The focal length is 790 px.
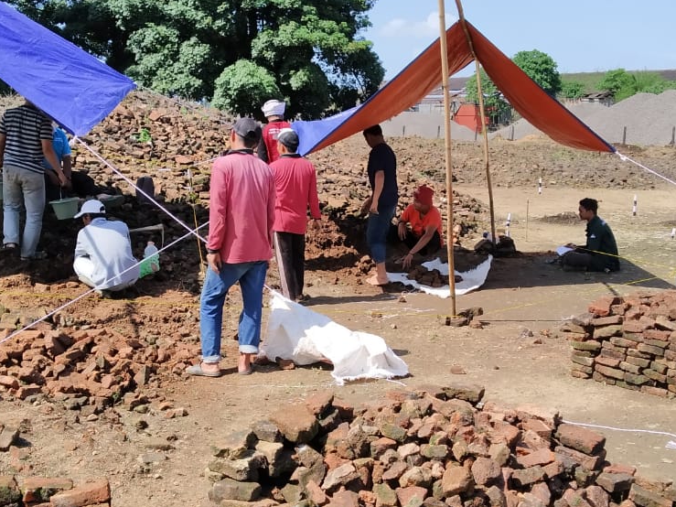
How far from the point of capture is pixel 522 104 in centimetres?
907

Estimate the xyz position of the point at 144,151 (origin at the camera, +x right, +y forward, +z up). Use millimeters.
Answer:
(-2635, 10773, 1391)

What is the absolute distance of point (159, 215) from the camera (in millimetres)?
8535

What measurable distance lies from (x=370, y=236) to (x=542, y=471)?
4888 millimetres

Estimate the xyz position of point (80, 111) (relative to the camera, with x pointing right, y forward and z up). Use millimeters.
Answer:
(-2091, 6417, 1156)

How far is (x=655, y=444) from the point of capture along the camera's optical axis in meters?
4.68

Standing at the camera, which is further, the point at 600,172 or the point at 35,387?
the point at 600,172

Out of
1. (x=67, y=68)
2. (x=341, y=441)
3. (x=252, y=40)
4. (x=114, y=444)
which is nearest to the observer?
(x=341, y=441)

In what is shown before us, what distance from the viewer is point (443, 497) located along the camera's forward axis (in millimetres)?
3403

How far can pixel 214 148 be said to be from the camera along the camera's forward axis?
11.5m

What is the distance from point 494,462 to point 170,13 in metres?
16.5

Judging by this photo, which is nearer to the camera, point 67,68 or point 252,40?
point 67,68

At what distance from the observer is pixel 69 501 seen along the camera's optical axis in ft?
10.4

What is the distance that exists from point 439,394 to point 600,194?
15077 mm

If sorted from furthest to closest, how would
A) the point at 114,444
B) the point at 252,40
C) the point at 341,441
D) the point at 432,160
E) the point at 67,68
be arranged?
the point at 432,160 → the point at 252,40 → the point at 67,68 → the point at 114,444 → the point at 341,441

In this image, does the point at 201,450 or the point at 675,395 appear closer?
the point at 201,450

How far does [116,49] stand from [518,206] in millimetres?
10993

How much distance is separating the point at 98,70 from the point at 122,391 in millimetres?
3268

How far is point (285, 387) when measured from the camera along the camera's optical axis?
17.9 ft

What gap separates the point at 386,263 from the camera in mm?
9328

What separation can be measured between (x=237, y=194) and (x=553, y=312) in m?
3.60

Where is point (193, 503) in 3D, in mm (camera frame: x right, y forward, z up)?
(-732, 3975, -1265)

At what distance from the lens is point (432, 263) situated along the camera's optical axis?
29.9 ft
